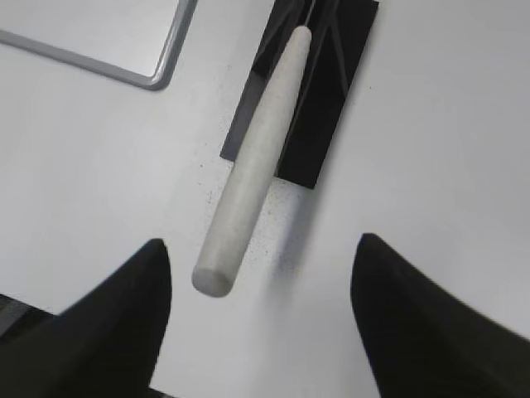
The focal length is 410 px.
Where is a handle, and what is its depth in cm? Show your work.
Location: (245, 191)
Edge pixels: (207, 293), (306, 27)
Size in the image = sqrt((306 - 207)**2 + (293 - 27)**2) = 284 px
Physical size ~ 12.6 cm
Depth = focal length * physical size / size in the image = 410 * 12.6 / 284 = 18.2 cm
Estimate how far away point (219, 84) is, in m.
0.325
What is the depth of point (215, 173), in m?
0.321
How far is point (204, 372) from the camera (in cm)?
31.1
